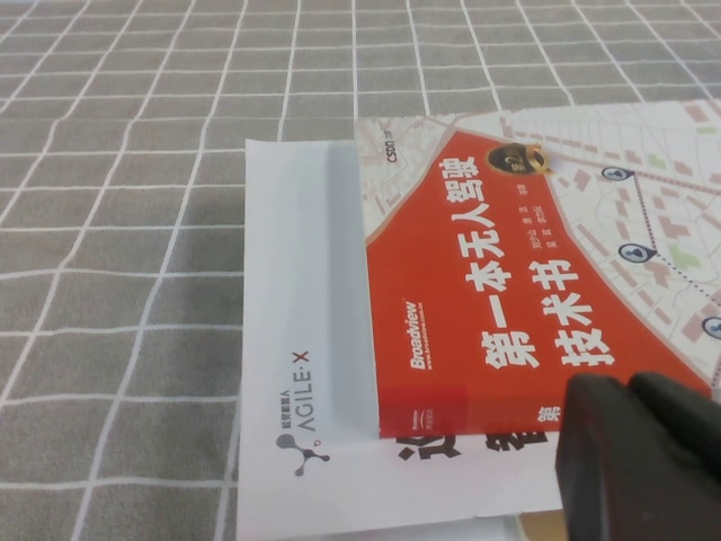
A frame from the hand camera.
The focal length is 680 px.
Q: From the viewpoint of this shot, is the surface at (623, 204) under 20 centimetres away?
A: No
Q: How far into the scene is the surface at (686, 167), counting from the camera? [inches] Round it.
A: 12 inches
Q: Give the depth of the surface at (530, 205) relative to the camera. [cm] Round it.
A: 28 centimetres
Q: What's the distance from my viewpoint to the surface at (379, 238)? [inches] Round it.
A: 11 inches
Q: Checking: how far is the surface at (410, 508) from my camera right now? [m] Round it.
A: 0.21 metres
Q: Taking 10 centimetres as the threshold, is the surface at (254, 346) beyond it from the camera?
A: Yes
